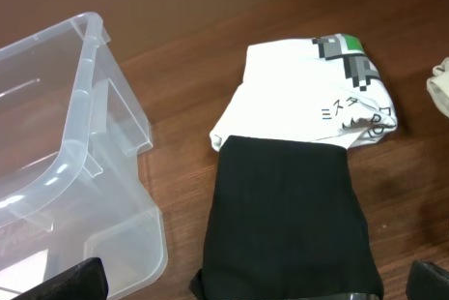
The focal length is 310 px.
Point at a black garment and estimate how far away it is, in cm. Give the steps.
Location: (288, 249)
Edges: (209, 220), (362, 215)
Size in pixels = sqrt((362 - 209)**2 + (220 - 215)**2) = 153 px
True size ~ 9.1 cm
Distance from the camera = focal length * true size / size in pixels = 310 * 9.1 / 153 = 18.4 cm
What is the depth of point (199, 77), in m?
0.449
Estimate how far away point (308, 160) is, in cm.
21.2
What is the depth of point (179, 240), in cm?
27.1
